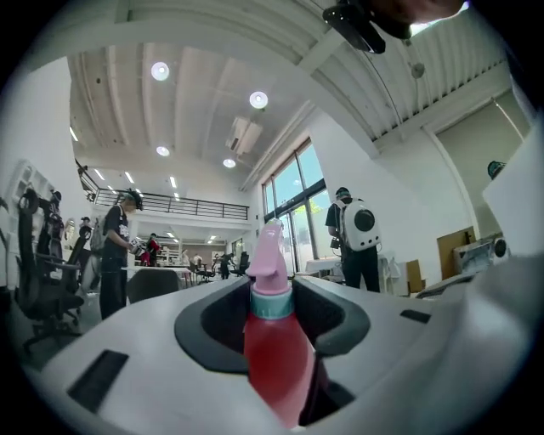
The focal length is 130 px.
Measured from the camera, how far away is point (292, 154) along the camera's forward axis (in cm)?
443.6

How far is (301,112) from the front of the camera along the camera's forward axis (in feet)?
10.413

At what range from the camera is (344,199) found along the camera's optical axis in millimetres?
1278

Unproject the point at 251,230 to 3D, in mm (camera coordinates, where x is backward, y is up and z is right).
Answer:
(-6276, -765, -966)

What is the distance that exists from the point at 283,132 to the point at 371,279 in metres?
4.490

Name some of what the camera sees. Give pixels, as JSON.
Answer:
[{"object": "bottle", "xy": [274, 340]}]

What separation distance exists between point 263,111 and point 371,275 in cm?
534.0

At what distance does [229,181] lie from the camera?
647.4 cm

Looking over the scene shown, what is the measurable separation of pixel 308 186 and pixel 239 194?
158.97 inches

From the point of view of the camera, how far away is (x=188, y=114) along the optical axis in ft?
12.042

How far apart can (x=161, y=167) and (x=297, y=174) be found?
234.90 inches

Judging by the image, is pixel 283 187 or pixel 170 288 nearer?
pixel 170 288

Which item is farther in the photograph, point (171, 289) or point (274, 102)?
point (274, 102)

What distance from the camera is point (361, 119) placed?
4.738 ft

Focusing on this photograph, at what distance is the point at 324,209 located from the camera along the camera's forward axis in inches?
127.23

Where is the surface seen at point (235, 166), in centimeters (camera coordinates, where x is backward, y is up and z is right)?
(-623.7, 249.1, -182.9)

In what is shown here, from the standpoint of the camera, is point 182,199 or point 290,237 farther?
point 182,199

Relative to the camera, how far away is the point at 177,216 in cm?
472.3
